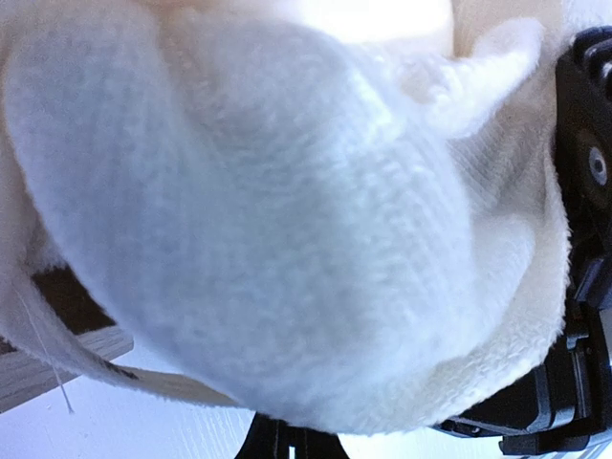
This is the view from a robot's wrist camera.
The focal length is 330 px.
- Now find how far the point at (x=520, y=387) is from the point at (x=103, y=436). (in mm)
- 207 millimetres
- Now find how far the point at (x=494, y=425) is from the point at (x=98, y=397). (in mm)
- 193 millimetres
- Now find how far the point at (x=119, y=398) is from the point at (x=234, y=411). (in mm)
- 68 millimetres
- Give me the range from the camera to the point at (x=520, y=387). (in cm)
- 6.5 centimetres
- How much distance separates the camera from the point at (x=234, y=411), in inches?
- 6.1 inches
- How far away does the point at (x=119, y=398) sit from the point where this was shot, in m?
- 0.148 metres
